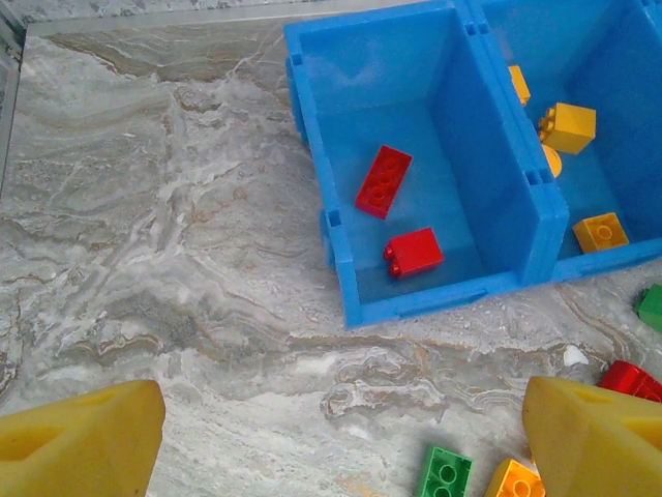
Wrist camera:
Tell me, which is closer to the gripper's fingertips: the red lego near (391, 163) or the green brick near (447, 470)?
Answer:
the green brick
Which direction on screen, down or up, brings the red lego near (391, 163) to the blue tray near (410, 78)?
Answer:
up
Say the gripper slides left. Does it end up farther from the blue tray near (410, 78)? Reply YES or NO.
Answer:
YES
